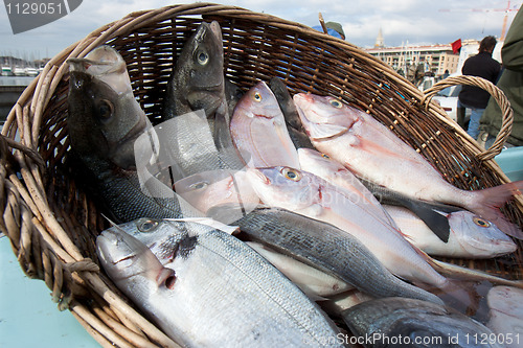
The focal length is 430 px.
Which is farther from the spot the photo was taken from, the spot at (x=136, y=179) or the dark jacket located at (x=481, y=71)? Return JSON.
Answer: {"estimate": "dark jacket located at (x=481, y=71)"}
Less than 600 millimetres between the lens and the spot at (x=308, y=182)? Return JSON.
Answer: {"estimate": false}
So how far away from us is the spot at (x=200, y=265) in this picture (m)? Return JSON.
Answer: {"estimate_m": 1.125}
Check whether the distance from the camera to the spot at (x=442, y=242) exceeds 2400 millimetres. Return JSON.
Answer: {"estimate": false}
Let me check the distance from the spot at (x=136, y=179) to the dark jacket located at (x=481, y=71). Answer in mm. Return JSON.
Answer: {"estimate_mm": 3908}
